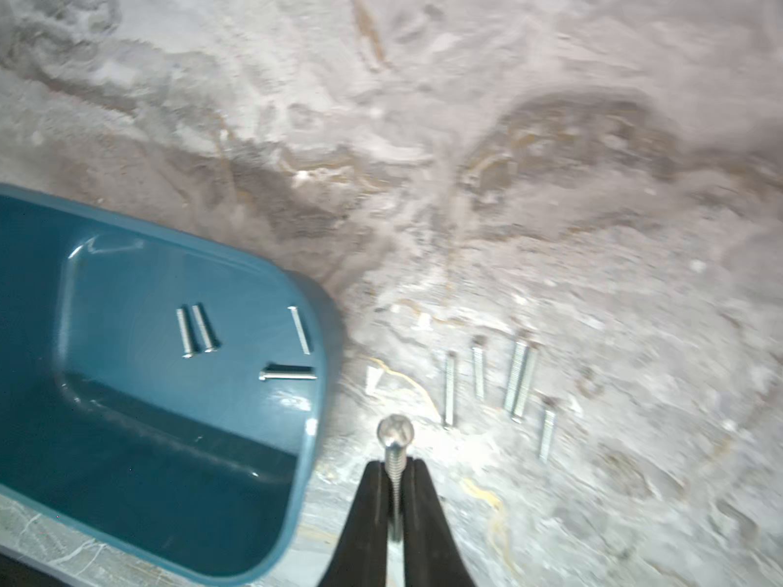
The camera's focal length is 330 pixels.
How far away from the fingertips is the storage box located at (x=125, y=431) (centimeters)?
The storage box located at (x=125, y=431) is 25.8 cm away.
